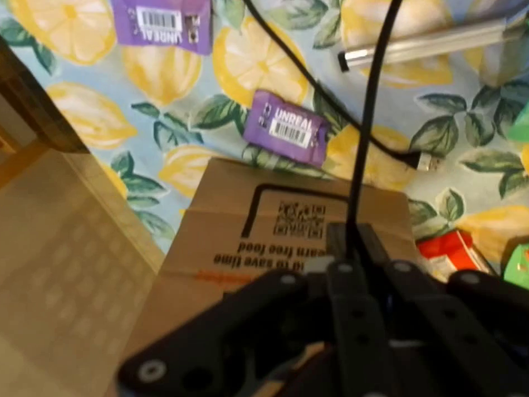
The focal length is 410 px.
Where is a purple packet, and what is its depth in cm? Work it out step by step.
Position in the image: (156, 23)
Opposite edges: (115, 27), (210, 27)
Size in the image = 210 - 115 = 95 px
Actual size ≈ 7.2 cm
Depth = focal length · actual size / size in the image = 410 · 7.2 / 95 = 31.1 cm
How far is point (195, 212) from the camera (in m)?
0.302
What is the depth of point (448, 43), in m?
0.267
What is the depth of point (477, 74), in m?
0.281
